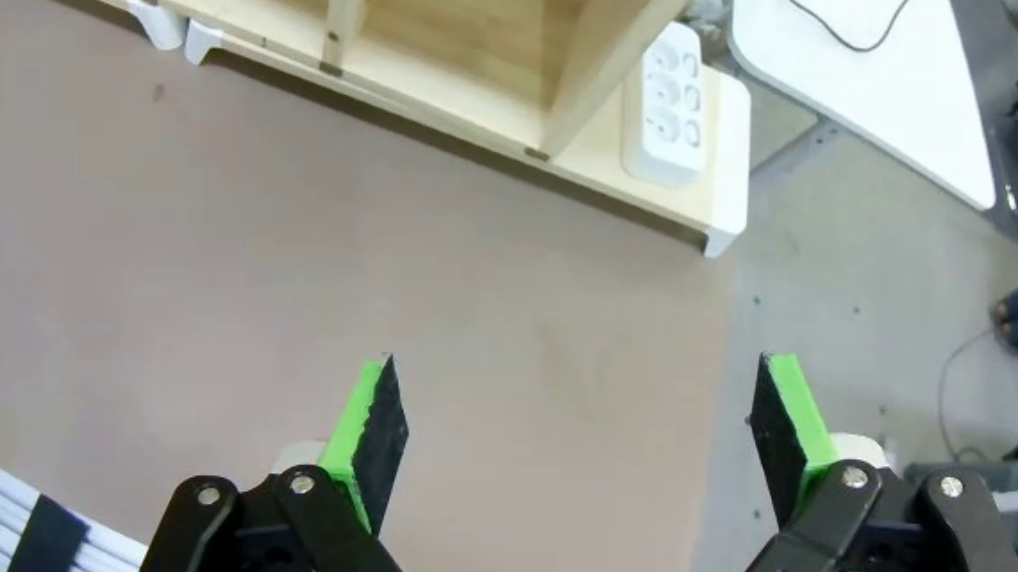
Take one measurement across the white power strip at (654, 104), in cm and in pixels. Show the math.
Physical size: about 8.0 cm
Endpoints: (624, 104), (704, 104)
Size in pixels = 704 - 624 = 80 px
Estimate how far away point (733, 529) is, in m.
1.49
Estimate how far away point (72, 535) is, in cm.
32.9
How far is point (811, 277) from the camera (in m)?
1.95
